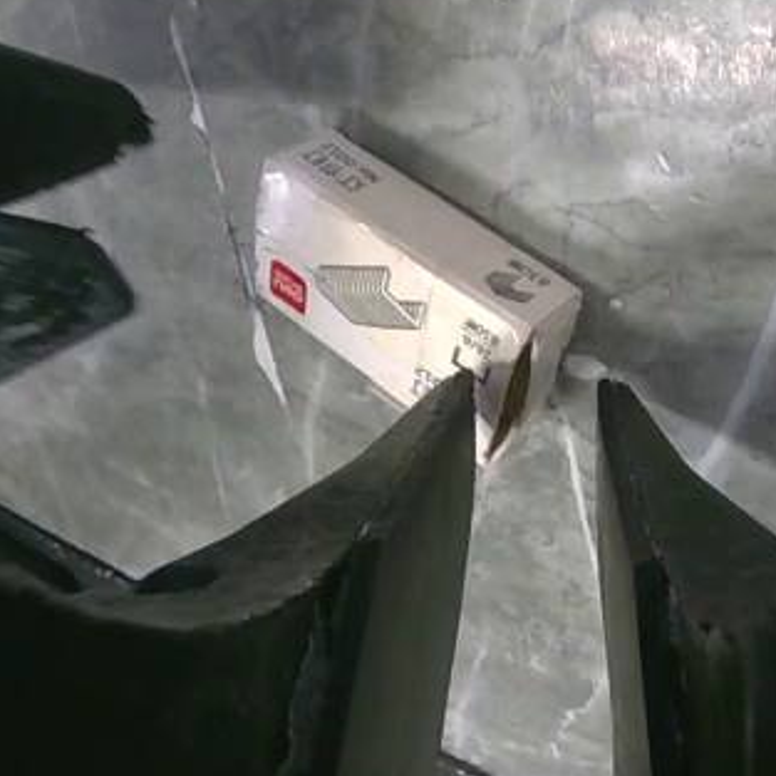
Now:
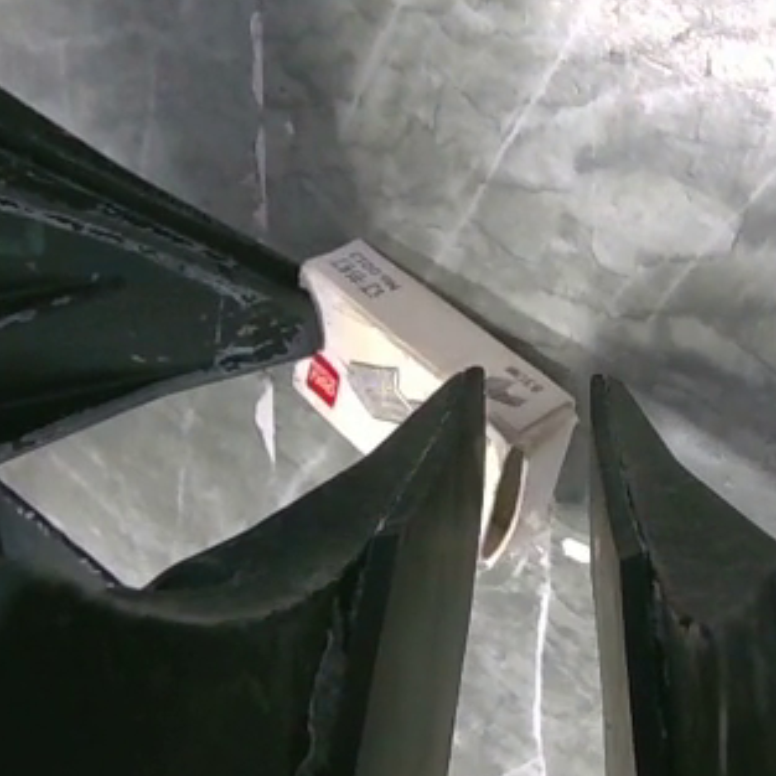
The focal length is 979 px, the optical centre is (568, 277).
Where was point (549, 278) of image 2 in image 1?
[460, 40]
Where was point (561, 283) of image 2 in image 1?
[473, 40]
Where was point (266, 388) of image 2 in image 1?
[255, 317]
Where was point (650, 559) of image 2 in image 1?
on the gripper
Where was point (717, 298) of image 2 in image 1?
out of view
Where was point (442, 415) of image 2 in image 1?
on the gripper
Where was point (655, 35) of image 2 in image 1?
out of view
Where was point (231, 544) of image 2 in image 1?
on the gripper
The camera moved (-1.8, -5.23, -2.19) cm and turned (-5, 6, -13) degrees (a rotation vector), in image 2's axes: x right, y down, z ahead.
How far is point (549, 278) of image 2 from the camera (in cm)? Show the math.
In image 1: (460, 40)
Lens distortion: small
Corrected for the turn = (460, 40) rotated by (5, -6, 13) degrees = (420, -87)
Shift in y = -87 − 278 = -365 px
Pixels from centre = -87 − 277 = -364 px
Depth = (focal length × move down − pixels from centre × move ahead) ÷ shift = (979 × (-5.23) − (-364) × (-2.19)) ÷ (-365) = (-5120.17 − 797.16) ÷ (-365) = -5917.33 ÷ (-365) = 16.2 cm
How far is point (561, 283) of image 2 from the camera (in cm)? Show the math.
In image 1: (473, 40)
Lens distortion: small
Corrected for the turn = (473, 40) rotated by (5, -6, 13) degrees = (433, -84)
Shift in y = -84 − 283 = -367 px
Pixels from centre = -84 − 277 = -361 px
Depth = (focal length × move down − pixels from centre × move ahead) ÷ shift = (979 × (-5.23) − (-361) × (-2.19)) ÷ (-367) = (-5120.17 − 790.59) ÷ (-367) = -5910.76 ÷ (-367) = 16.1 cm
